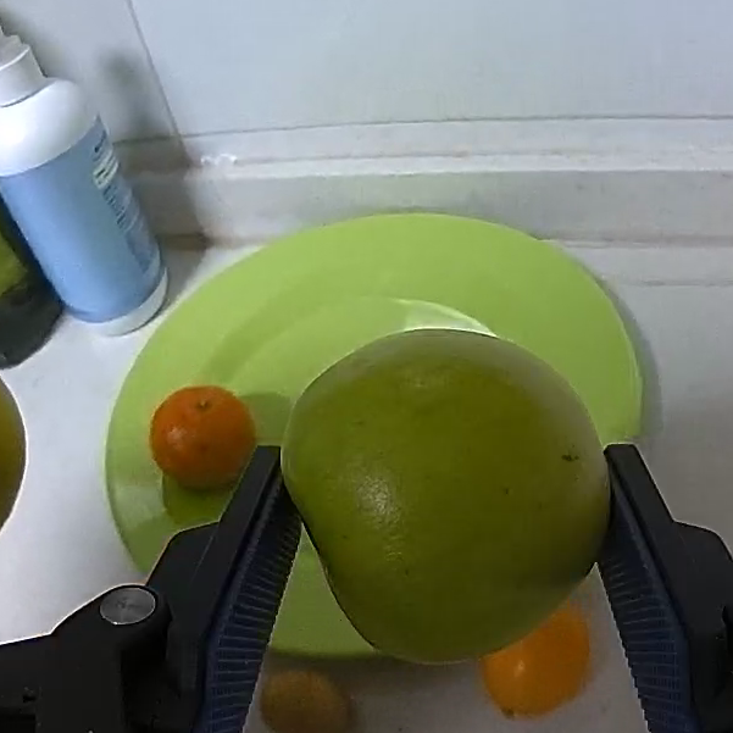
which nearer the plate seen at 556,300 or the small orange seen at 203,434 = The small orange
the large green fruit seen at 449,501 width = 4.2 cm
